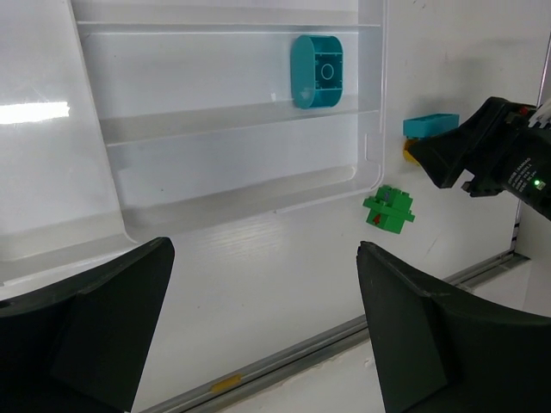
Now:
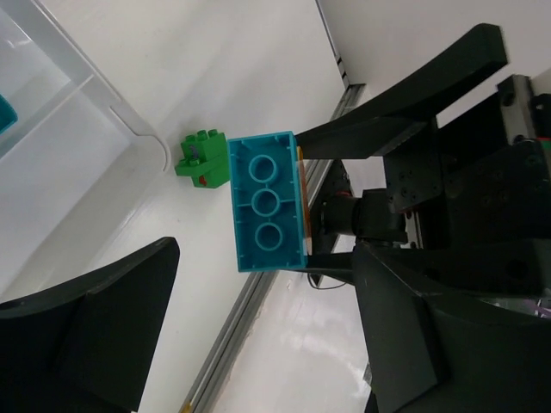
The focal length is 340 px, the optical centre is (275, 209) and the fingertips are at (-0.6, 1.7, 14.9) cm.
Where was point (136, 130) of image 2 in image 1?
[370, 156]
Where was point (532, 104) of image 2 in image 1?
out of view
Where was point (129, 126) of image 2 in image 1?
[367, 152]
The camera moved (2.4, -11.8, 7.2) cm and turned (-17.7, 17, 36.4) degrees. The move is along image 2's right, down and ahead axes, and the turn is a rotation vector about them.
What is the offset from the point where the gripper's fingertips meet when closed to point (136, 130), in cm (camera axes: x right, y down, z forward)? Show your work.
Same point in image 1: (370, 156)
Lens distortion: small
Corrected for the turn = (370, 156) rotated by (17.7, -17, -36.4) degrees = (188, 28)
Disparity in y = 28 - 130 = -102 px
Pixels from centre = 28 - 209 = -181 px
Depth = (focal length × move down - pixels from centre × move ahead) / disparity = (340 × (-11.8) - (-181) × 7.2) / (-102) = (-4012 - (-1303.2)) / (-102) = -2708.8 / (-102) = 26.6 cm
Right of the camera ≈ -11.0 cm
Down from the camera ≈ -6.3 cm
From the fingertips = (right, down, depth) - fingertips = (-11.0, -6.3, 26.6) - (-0.6, 1.7, 14.9) = (-10.4, -8.0, 11.7) cm
Between the fingers? no
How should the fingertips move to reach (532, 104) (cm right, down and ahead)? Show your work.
Same point in image 1: out of view, so can't triangulate
Depth by eye ≈ 14.3 cm
Right of the camera ≈ 11.0 cm
Down from the camera ≈ -4.5 cm
From the fingertips = (right, down, depth) - fingertips = (11.0, -4.5, 14.3) - (-0.6, 1.7, 14.9) = (11.6, -6.2, -0.6) cm
Between the fingers? no
